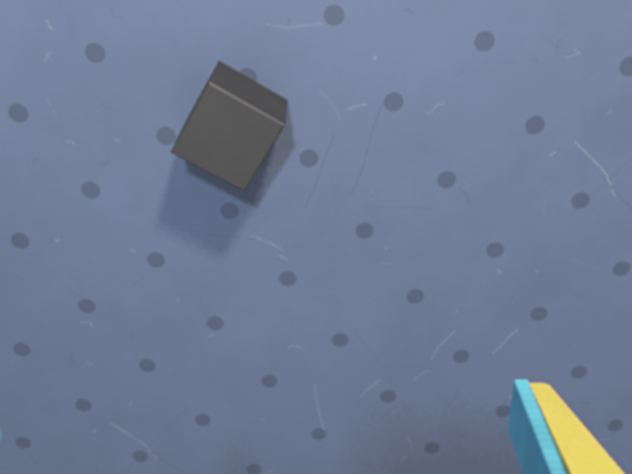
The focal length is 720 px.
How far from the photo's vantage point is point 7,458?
46.6cm

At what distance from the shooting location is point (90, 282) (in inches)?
15.91

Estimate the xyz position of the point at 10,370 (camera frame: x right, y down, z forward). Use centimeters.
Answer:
(-18.3, 8.0, 43.3)

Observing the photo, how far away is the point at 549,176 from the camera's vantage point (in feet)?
1.23

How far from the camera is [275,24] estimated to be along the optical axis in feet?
1.11

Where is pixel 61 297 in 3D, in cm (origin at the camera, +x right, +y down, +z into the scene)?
(-14.4, 3.4, 40.9)

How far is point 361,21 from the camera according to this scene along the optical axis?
0.34 metres

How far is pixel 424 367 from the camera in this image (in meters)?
0.43

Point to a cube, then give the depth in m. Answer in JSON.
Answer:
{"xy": [232, 126], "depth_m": 0.321}

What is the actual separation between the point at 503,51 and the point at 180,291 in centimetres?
21.6

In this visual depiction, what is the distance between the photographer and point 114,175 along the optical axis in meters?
0.37

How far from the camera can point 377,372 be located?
0.43 meters
